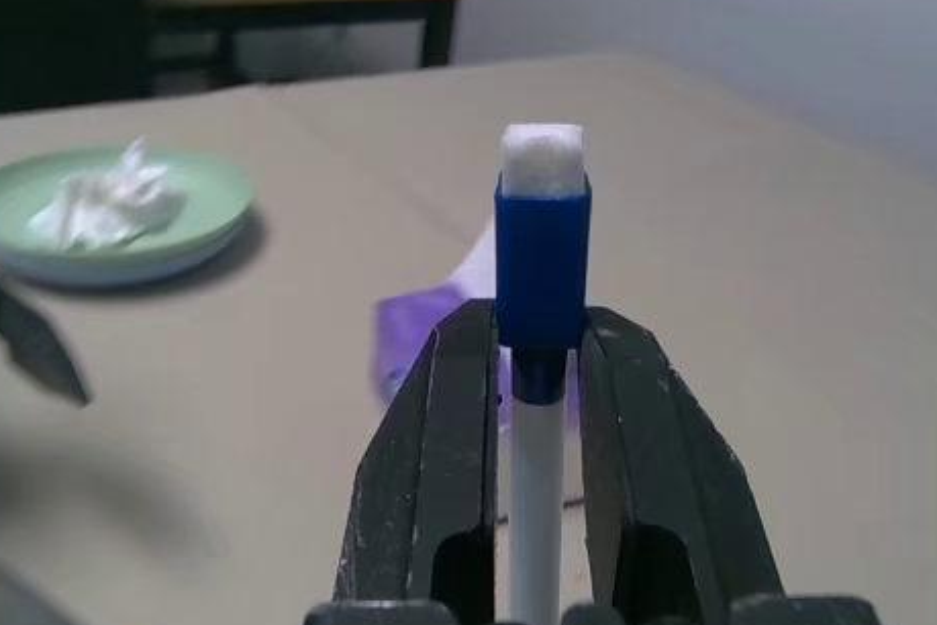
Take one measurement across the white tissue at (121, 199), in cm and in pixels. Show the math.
Physical size ≈ 9.1 cm
Opposite edges: (47, 239), (164, 177)
Size in the image = √((164 - 47)² + (239 - 177)²) = 132 px
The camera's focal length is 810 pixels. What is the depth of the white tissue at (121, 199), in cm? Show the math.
Distance = focal length · physical size / size in the image = 810 · 9.1 / 132 = 55.8 cm
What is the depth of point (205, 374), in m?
0.468
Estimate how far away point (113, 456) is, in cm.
40.3
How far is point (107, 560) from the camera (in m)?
0.349
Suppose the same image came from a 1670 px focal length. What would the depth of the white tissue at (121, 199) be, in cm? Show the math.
Distance = focal length · physical size / size in the image = 1670 · 9.1 / 132 = 115.1 cm
